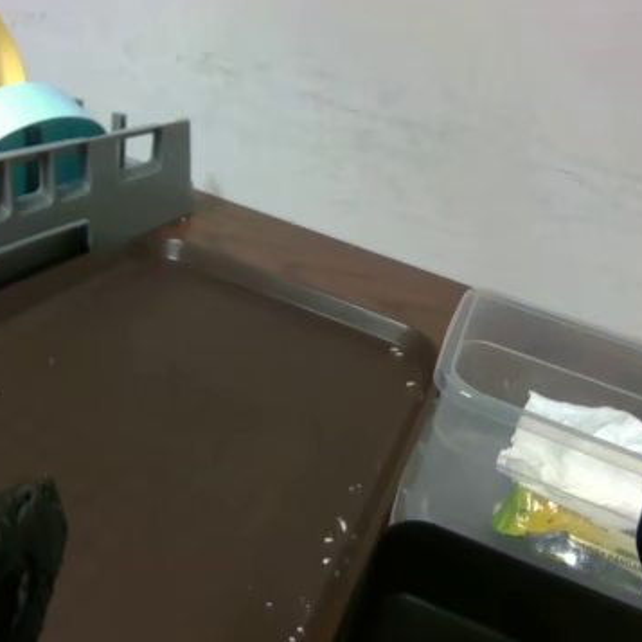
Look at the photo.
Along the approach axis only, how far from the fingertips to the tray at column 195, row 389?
~9.9 inches
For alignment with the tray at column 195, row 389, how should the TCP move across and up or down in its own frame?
Left: 3.9 inches, down: 5.1 inches
